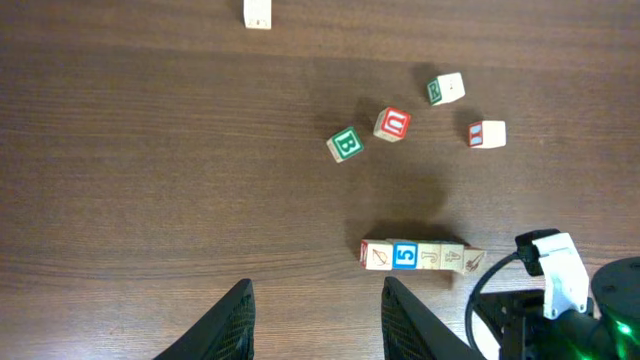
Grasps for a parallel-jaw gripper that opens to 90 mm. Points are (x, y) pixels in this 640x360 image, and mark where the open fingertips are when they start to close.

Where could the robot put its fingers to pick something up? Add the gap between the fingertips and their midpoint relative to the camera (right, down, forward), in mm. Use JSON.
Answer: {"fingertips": [[378, 148], [391, 103]], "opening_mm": 59, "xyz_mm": [80, -68, 404]}

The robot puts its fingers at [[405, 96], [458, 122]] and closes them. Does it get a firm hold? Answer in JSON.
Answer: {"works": false, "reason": "slips"}

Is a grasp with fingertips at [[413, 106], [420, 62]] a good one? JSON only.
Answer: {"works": false, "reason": "misses"}

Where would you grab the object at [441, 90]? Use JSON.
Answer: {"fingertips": [[437, 114], [447, 71]]}

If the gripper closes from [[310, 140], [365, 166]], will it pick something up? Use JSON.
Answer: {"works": true}

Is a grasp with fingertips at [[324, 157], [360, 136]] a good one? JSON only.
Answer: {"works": true}

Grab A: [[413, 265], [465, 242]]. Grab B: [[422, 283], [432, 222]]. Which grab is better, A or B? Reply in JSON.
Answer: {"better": "B", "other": "too_narrow"}

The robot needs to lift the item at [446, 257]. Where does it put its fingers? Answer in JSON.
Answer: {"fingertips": [[417, 273], [421, 231]]}

